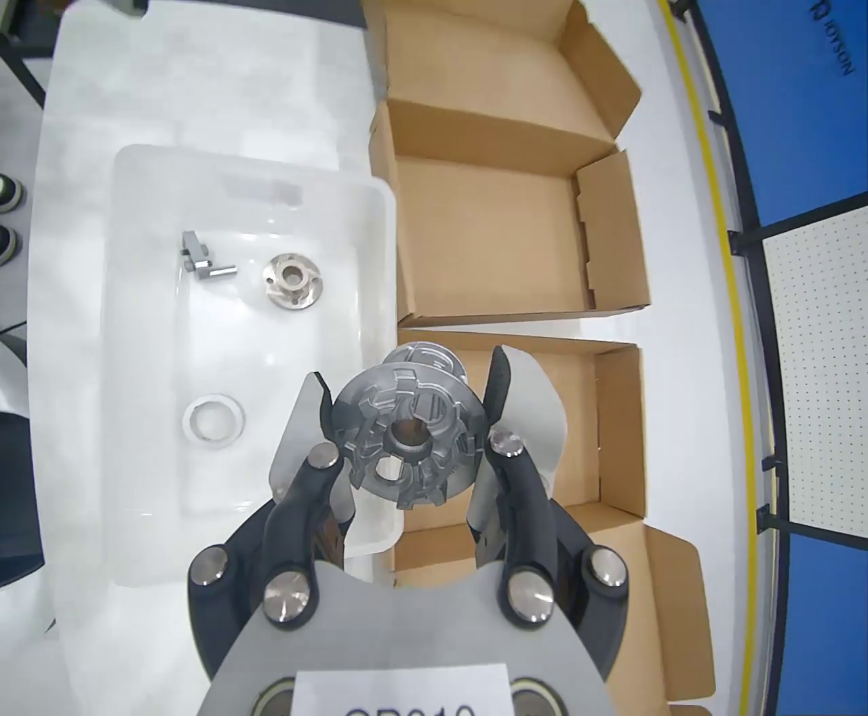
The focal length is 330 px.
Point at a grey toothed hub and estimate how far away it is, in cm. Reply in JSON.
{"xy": [411, 411], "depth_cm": 11.0}
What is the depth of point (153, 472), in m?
0.279
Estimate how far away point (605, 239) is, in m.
0.414
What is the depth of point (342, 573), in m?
0.062
